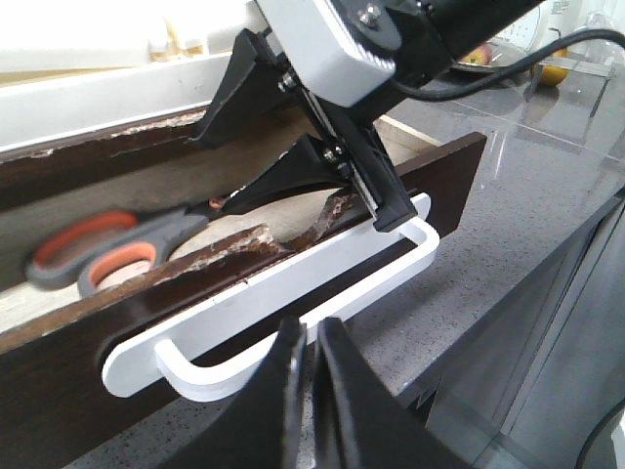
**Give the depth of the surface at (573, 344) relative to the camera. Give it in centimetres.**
About 84.5 cm.

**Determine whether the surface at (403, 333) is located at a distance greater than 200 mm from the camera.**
Yes.

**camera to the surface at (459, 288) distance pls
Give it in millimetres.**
About 468 mm.

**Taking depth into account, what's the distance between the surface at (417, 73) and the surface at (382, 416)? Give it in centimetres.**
About 19.5 cm.

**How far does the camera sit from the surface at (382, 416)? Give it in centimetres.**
About 6.8 cm.

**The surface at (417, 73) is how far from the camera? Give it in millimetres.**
About 233 mm.

